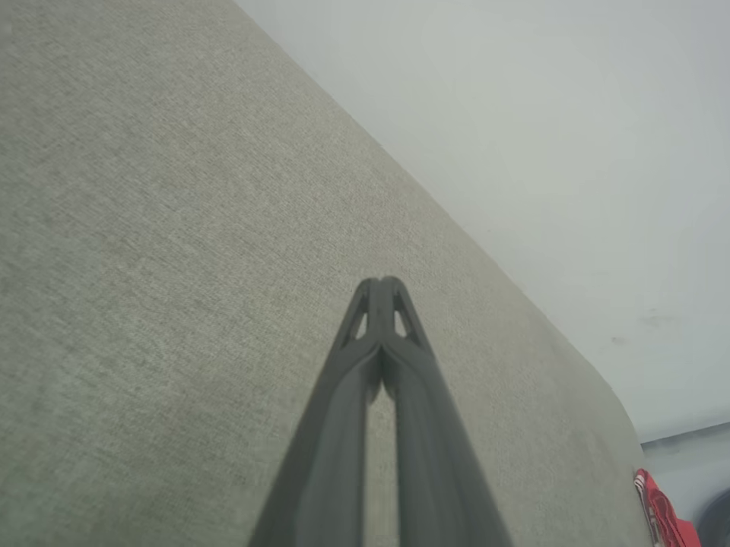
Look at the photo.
[INFO] the spot at pixel column 452, row 40 depth value (centimeters): 50.2
[INFO] d(the spot at pixel column 574, row 472, the spot at pixel column 11, row 165) (centimeters): 46.2
[INFO] the spot at pixel column 574, row 472 distance to camera (centimeters): 34.8
[INFO] the spot at pixel column 613, row 516/the spot at pixel column 11, row 165 closer to camera: spot at pixel column 11, row 165
